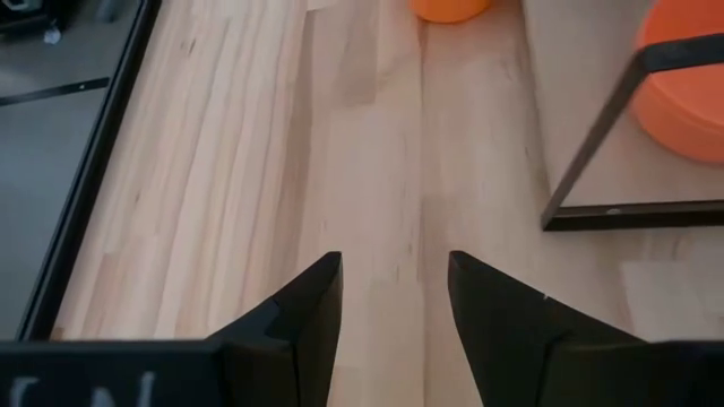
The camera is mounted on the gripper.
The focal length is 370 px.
Compared with the jaws, is the orange bowl at <680, 96> on the left or the right? Reply in plain English.

Right, judging by the image.

Teleop check — nudging the hand 7 inches forward, would it still be short of the orange bowl at <680, 96>?

Nope

How far above or below the gripper's pointing line is the orange bowl at <680, 96> in the wrist camera image? Reply in plain English.

I'd say 1.8 inches up.

